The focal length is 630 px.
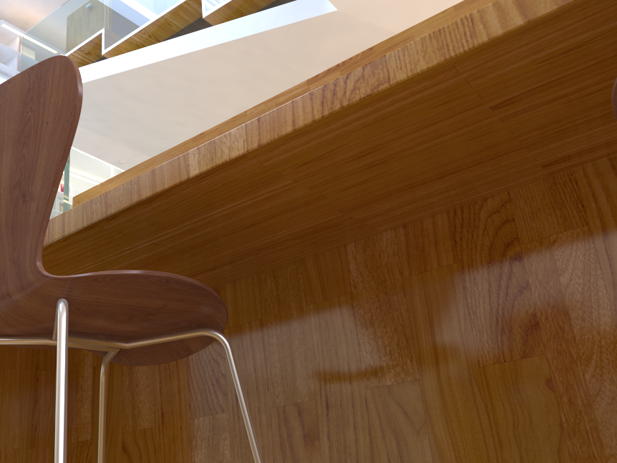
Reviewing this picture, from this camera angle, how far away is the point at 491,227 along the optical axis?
1150 millimetres

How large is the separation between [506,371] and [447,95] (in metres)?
0.51

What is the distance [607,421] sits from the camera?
3.16ft

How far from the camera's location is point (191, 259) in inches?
51.6

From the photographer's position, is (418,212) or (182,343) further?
(418,212)

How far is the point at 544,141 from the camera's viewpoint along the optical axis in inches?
38.6

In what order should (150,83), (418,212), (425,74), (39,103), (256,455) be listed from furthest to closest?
1. (150,83)
2. (418,212)
3. (256,455)
4. (39,103)
5. (425,74)

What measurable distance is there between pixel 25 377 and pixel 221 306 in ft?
2.98

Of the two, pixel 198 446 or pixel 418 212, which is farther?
pixel 198 446

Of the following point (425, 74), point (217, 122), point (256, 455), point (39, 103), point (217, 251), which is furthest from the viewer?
point (217, 122)

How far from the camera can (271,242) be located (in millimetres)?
1268

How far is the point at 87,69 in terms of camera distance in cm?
708

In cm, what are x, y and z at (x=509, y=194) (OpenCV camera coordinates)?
(36, -7, 115)

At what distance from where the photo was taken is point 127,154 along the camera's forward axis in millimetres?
9245

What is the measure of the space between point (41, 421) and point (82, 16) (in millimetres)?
6778

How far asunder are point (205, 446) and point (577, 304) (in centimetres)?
85

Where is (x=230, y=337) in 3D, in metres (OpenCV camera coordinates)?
(-0.18, 0.24, 1.45)

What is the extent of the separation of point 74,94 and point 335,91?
341mm

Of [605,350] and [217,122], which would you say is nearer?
[605,350]

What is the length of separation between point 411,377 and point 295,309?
309mm

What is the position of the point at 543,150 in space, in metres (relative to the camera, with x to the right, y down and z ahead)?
(0.38, -0.13, 1.01)

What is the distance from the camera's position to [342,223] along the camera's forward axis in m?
1.21

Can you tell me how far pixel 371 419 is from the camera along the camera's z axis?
3.92 feet
